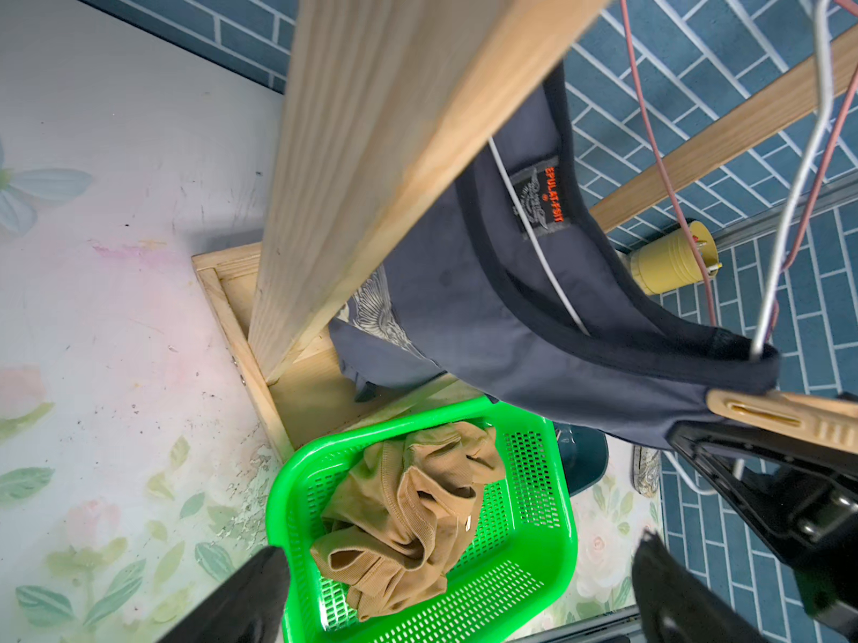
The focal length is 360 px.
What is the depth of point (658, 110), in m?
0.528
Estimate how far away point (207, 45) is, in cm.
44.5
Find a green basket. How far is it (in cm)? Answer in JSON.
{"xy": [510, 577], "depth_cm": 50.2}
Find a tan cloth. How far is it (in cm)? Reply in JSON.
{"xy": [402, 510], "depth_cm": 38.8}
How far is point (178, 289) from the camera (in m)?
0.408
